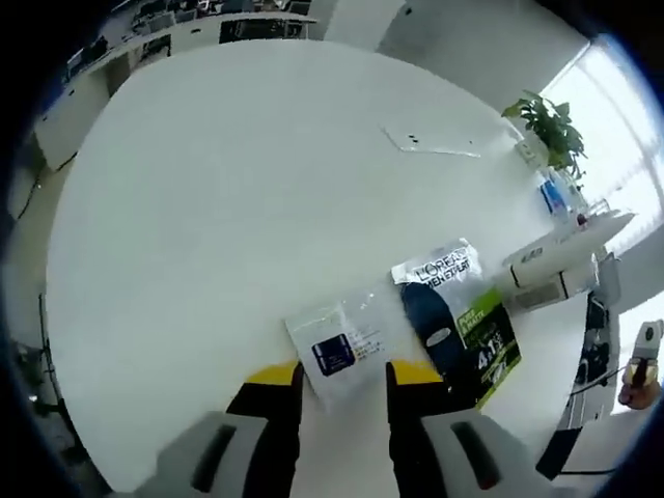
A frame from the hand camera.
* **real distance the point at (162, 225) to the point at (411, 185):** 0.233 m
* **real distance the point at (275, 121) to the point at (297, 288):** 0.182 m
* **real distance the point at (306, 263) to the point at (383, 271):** 0.057 m
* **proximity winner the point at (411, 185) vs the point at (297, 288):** the point at (297, 288)
